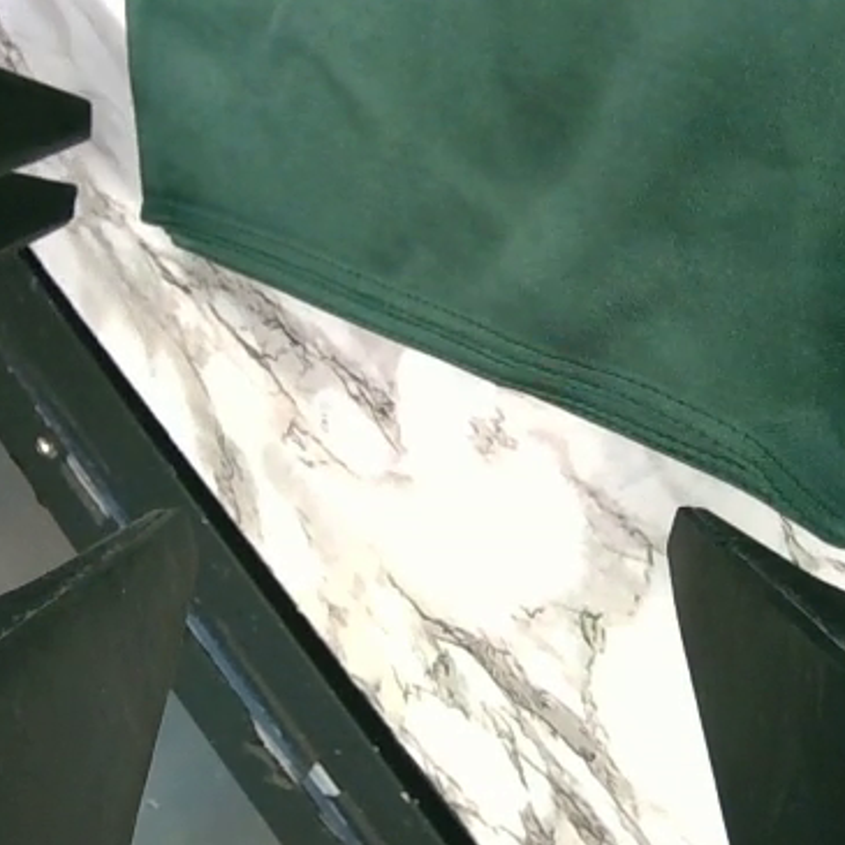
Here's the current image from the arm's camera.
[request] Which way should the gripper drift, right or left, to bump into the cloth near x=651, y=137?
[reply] Right.
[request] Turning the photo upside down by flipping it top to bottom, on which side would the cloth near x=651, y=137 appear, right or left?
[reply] Right.
